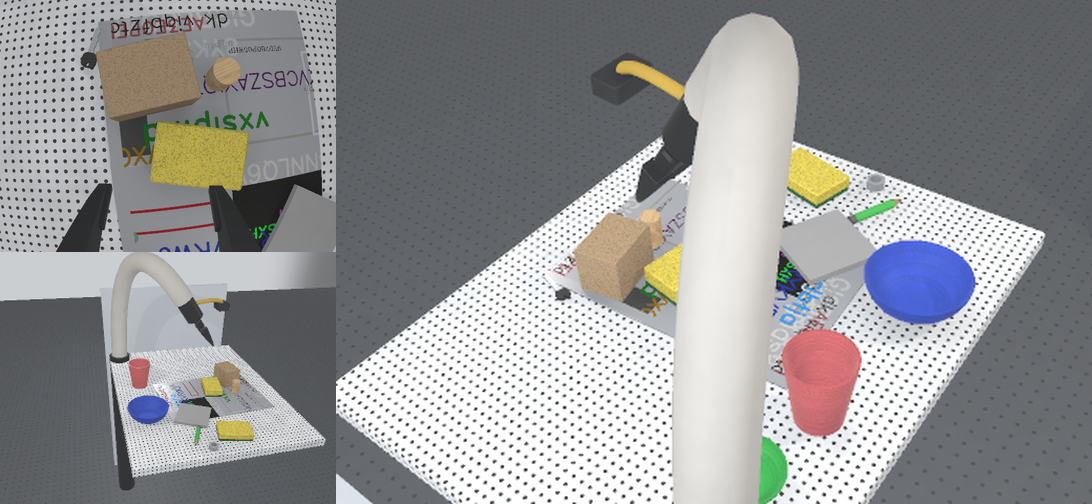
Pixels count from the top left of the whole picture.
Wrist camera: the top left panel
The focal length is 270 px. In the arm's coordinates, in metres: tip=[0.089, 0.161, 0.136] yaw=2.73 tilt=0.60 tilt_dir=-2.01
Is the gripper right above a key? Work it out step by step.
Key: at (90, 54)
Where the gripper would land, going straight down: (158, 158)
Gap right in the image ≈ -0.080 m
Gap up in the image ≈ 0.116 m
Image right, in the arm's axes = (cos(yaw), sin(yaw)) = (cos(2.73), sin(2.73)) = (-0.916, 0.400)
Image up, in the arm's axes = (-sin(yaw), cos(yaw)) = (-0.400, -0.916)
Move = gap right × image right + gap up × image up = -0.080 × (-0.916, 0.400) + 0.116 × (-0.400, -0.916) = (0.027, -0.138) m
Target = tip + move = (0.089, 0.161) + (0.027, -0.138) = (0.116, 0.023) m
Distance to move = √(0.027² + (-0.138)²) = 0.141 m
Lined up (within 0.02 m)? 0.141 ≥ 0.02, so no
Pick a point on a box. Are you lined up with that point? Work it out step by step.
Box: at (147, 77)
Where the gripper would land, going straight down: (158, 158)
Gap right in the image ≈ -0.011 m
Gap up in the image ≈ 0.075 m
Image right, in the arm's axes = (cos(yaw), sin(yaw)) = (cos(2.73), sin(2.73)) = (-0.916, 0.400)
Image up, in the arm's axes = (-sin(yaw), cos(yaw)) = (-0.400, -0.916)
Move = gap right × image right + gap up × image up = -0.011 × (-0.916, 0.400) + 0.075 × (-0.400, -0.916) = (-0.020, -0.073) m
Target = tip + move = (0.089, 0.161) + (-0.020, -0.073) = (0.069, 0.088) m
Distance to move = √((-0.020)² + (-0.073)²) = 0.076 m
Lined up (within 0.02 m)? 0.076 ≥ 0.02, so no
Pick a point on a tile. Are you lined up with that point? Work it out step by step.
Tile: at (306, 233)
Where the gripper would land, going straight down: (158, 158)
Gap right in the image ≈ 0.190 m
Gap up in the image ≈ -0.104 m
Image right, in the arm's axes = (cos(yaw), sin(yaw)) = (cos(2.73), sin(2.73)) = (-0.916, 0.400)
Image up, in the arm's axes = (-sin(yaw), cos(yaw)) = (-0.400, -0.916)
Move = gap right × image right + gap up × image up = 0.190 × (-0.916, 0.400) + (-0.104) × (-0.400, -0.916) = (-0.132, 0.171) m
Target = tip + move = (0.089, 0.161) + (-0.132, 0.171) = (-0.043, 0.332) m
Distance to move = √((-0.132)² + 0.171²) = 0.216 m
Lined up (within 0.02 m)? 0.216 ≥ 0.02, so no
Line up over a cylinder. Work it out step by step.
Cylinder: at (222, 74)
Where the gripper would land, going straight down: (158, 158)
Gap right in the image ≈ 0.062 m
Gap up in the image ≈ 0.085 m
Image right, in the arm's axes = (cos(yaw), sin(yaw)) = (cos(2.73), sin(2.73)) = (-0.916, 0.400)
Image up, in the arm's axes = (-sin(yaw), cos(yaw)) = (-0.400, -0.916)
Move = gap right × image right + gap up × image up = 0.062 × (-0.916, 0.400) + 0.085 × (-0.400, -0.916) = (-0.091, -0.053) m
Target = tip + move = (0.089, 0.161) + (-0.091, -0.053) = (-0.002, 0.108) m
Distance to move = √((-0.091)² + (-0.053)²) = 0.105 m
Lined up already (within 0.02 m)? 0.105 ≥ 0.02, so no
